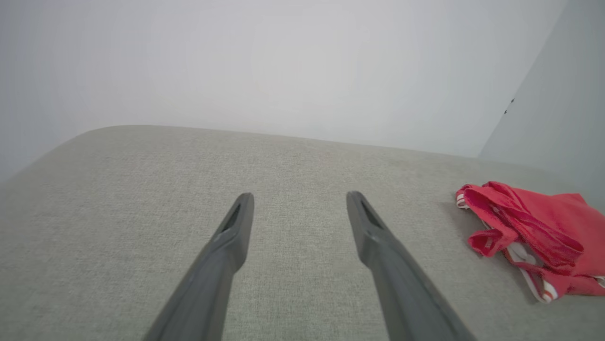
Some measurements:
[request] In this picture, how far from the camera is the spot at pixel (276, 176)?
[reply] Around 324 millimeters.
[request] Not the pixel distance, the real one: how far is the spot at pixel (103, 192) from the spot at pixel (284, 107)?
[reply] Around 426 millimeters.
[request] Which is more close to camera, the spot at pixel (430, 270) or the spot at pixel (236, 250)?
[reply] The spot at pixel (236, 250).
